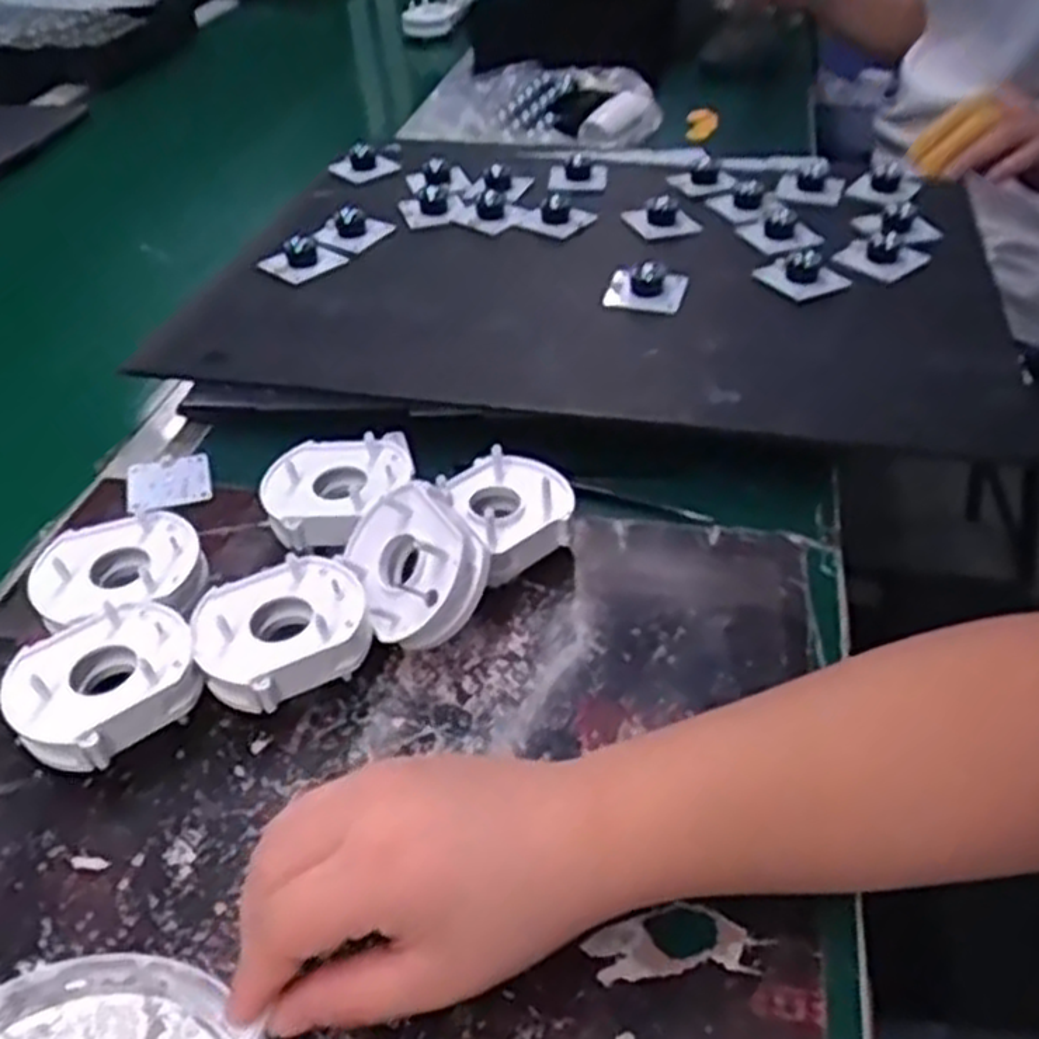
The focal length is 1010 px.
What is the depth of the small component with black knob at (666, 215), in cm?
68.6
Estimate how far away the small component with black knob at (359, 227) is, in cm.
70.1
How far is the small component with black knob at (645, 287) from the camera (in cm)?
61.8
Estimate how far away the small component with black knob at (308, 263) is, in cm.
66.6
